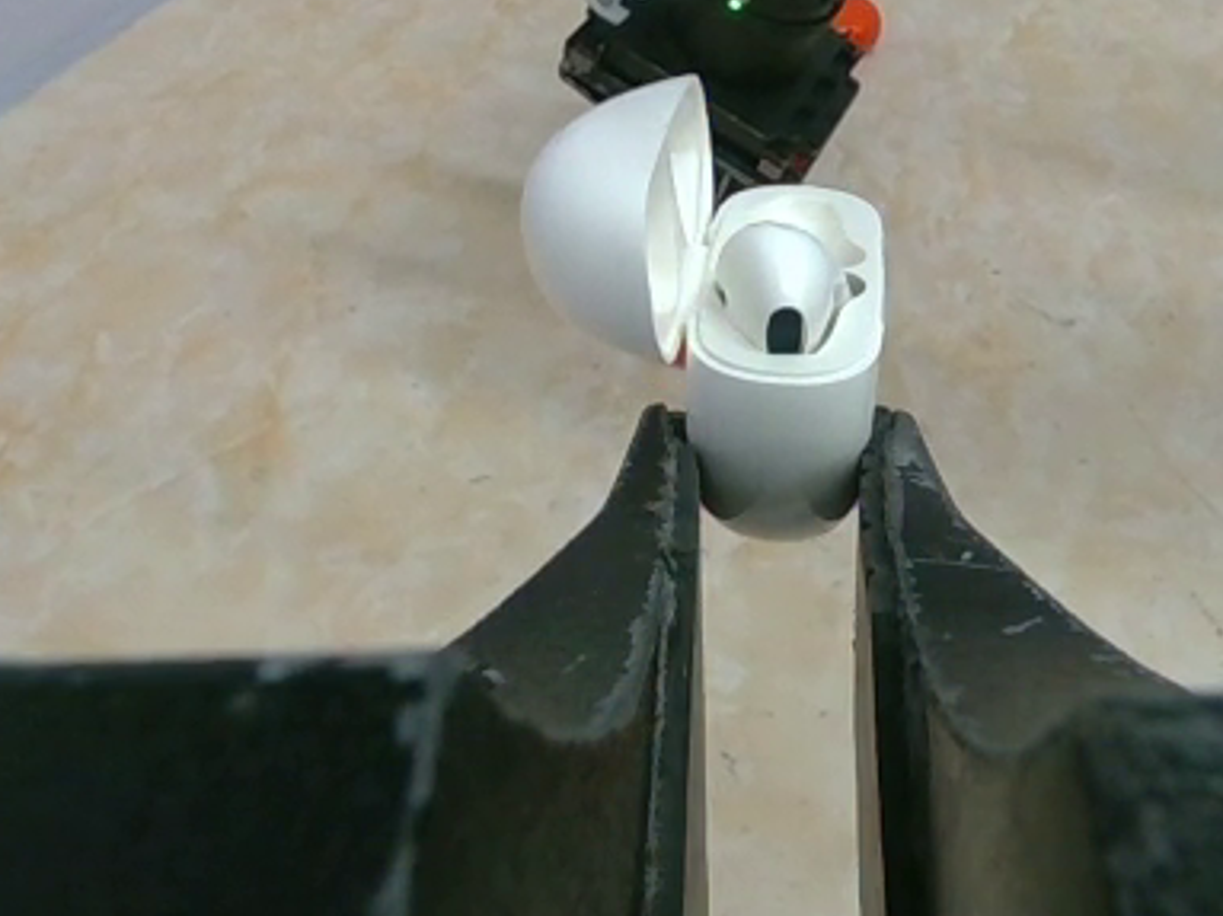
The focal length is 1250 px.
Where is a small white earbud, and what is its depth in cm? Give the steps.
Pixel: (780, 288)
Edge pixels: (730, 240), (825, 334)
Apparent span = sqrt((825 - 730)^2 + (334 - 240)^2) = 134 px
Physical span ≈ 1.4 cm
Depth = focal length * physical span / apparent span = 1250 * 1.4 / 134 = 13.1 cm
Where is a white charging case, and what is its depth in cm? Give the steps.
Pixel: (624, 234)
Edge pixels: (599, 105), (861, 451)
Apparent span = sqrt((861 - 599)^2 + (451 - 105)^2) = 434 px
Physical span ≈ 4.6 cm
Depth = focal length * physical span / apparent span = 1250 * 4.6 / 434 = 13.2 cm
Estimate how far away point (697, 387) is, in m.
0.12
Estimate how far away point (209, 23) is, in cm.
67.4
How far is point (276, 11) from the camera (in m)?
0.68
